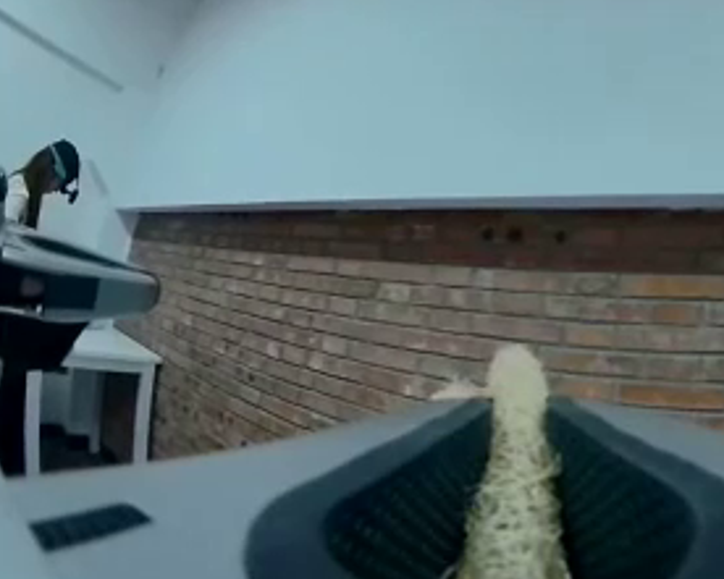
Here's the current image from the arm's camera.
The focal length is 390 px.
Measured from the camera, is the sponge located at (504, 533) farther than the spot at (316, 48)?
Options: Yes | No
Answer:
No
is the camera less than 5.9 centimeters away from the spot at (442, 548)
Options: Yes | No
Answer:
No
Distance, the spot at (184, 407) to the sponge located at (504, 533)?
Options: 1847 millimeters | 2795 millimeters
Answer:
1847 millimeters
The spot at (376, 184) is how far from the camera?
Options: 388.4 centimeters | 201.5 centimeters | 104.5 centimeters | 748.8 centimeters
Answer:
104.5 centimeters
